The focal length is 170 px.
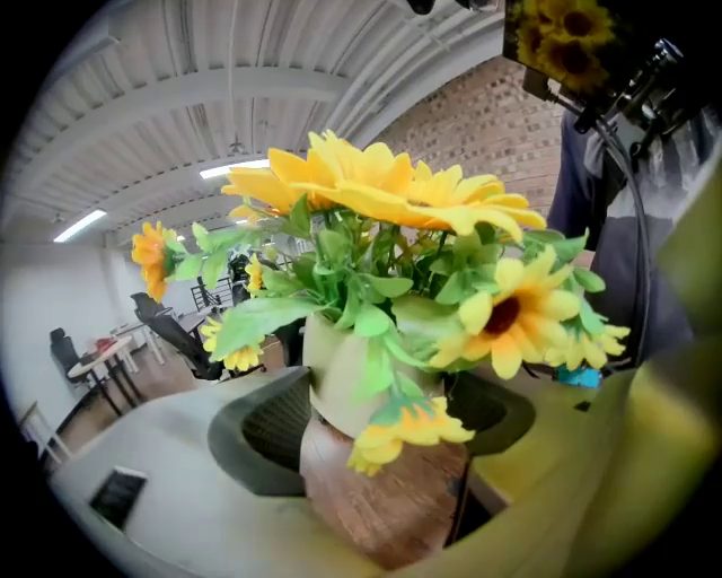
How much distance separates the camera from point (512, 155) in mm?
735

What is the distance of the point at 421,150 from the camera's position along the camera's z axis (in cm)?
126.5

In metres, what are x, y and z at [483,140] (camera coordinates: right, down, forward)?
(0.750, -0.982, 0.838)

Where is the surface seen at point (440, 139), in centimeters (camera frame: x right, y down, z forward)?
(53.5, -116.6, 108.3)

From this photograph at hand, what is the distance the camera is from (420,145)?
4.107 ft

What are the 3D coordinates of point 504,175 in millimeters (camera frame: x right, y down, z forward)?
(848, -700, 832)

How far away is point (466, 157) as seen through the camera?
98.9cm

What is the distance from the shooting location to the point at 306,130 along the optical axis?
1892 mm

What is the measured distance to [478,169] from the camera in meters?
0.957

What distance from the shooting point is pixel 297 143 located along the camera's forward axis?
7.107ft

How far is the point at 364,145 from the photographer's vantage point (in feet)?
5.808

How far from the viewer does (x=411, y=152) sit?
1358 mm
